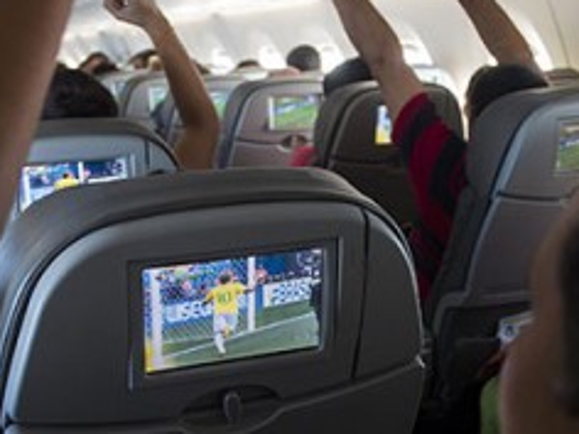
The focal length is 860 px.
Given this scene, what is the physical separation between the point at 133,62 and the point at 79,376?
1071 cm

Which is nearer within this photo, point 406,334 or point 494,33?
point 406,334

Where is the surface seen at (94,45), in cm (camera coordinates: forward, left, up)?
(2474, 562, 492)

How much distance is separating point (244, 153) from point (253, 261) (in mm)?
4805

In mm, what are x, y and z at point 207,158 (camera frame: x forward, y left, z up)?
(3645, 351, 247)

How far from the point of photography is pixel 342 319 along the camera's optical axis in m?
1.67

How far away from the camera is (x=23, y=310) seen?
4.76 feet

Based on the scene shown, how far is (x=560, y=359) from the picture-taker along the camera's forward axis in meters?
0.58

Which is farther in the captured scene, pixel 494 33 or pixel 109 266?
pixel 494 33

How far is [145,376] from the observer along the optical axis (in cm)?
153

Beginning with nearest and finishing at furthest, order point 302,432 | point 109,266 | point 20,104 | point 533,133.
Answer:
point 20,104, point 109,266, point 302,432, point 533,133

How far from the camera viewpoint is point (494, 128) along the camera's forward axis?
3.06m

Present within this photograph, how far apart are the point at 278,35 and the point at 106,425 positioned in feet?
38.2

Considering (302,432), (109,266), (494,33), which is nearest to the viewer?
(109,266)

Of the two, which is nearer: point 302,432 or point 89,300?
point 89,300

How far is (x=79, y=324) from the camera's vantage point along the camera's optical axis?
143 cm

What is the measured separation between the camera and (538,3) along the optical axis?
7570 millimetres

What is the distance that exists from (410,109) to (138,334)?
6.13ft

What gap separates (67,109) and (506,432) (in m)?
3.59

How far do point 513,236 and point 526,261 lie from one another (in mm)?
178

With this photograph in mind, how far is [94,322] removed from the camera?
1442 mm

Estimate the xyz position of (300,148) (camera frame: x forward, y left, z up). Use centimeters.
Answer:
(593, -7, 47)

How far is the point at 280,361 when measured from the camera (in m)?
1.66
